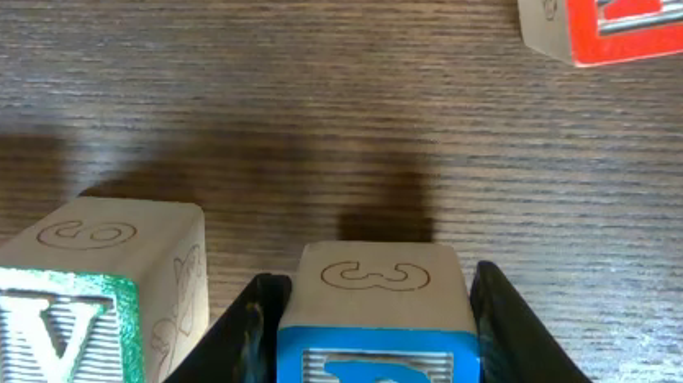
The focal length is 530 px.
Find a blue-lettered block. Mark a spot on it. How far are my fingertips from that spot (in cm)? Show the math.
Where the fingertips would meet: pixel (358, 303), depth ≈ 9.5 cm
Blue-lettered block: pixel (379, 341), depth ≈ 7.5 cm
Forward = object depth - fingertip depth = 7.5 - 9.5 = -2.0 cm
Right of the fingertips ≈ 0.3 cm
Down from the fingertips ≈ -0.2 cm
Total distance = sqrt(forward^2 + right^2 + down^2) = sqrt((-2.0)^2 + 0.3^2 + (-0.2)^2) = 2.0 cm
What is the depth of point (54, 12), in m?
0.11
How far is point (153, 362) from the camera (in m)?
0.09
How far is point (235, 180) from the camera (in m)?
0.11
